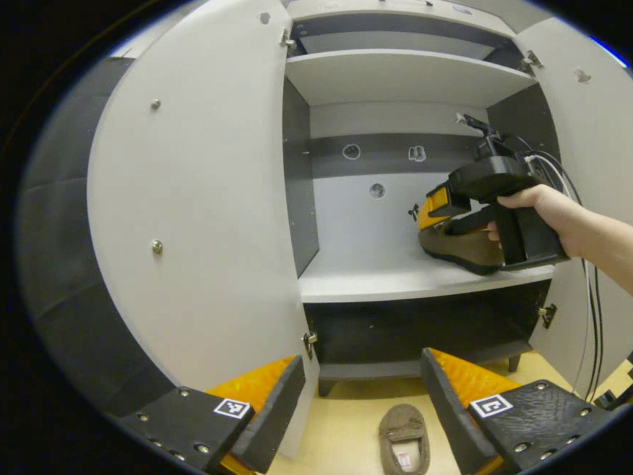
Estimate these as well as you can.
> Distance of the surface at (416,363) from the lens, in millimeters? Leave out the unit.
356
> which of the surface at (289,141) and the surface at (454,296) does the camera see from farther away
surface at (454,296)
> Please determine whether the surface at (308,213) is closer to the camera than the surface at (194,348). (yes/no)
no
